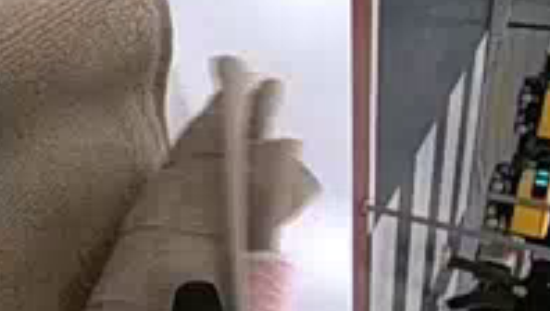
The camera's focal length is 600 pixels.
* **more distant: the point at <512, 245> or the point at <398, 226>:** The point at <398, 226>
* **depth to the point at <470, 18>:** 18.1 ft
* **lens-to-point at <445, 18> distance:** 15.4 ft
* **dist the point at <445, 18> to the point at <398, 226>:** 5.2 ft
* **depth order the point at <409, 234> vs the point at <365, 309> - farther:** The point at <409, 234>
